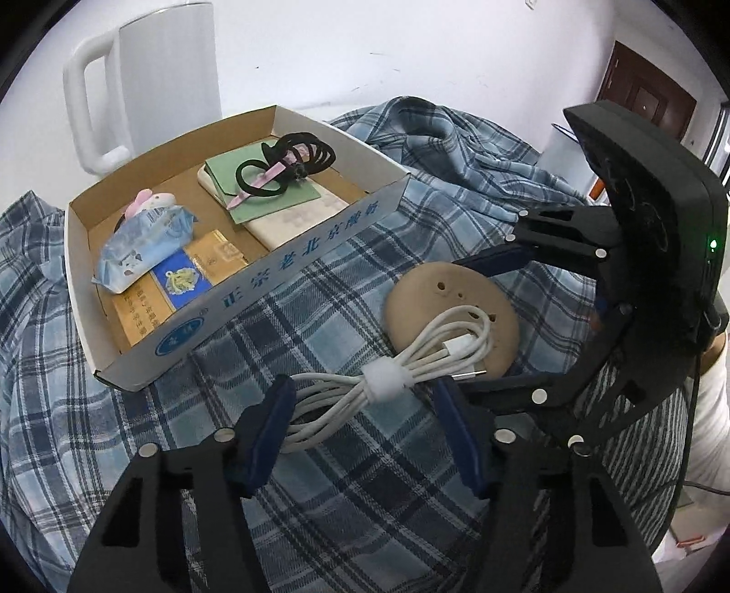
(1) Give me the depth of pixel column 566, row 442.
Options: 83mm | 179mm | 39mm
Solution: 83mm
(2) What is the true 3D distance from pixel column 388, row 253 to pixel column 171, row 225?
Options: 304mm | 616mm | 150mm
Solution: 150mm
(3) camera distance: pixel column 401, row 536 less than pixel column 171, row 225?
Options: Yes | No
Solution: Yes
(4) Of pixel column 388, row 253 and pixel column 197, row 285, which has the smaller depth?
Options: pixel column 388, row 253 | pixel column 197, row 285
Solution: pixel column 197, row 285
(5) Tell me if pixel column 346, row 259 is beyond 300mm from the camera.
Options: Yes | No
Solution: No
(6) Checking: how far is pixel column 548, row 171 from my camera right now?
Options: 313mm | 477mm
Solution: 313mm
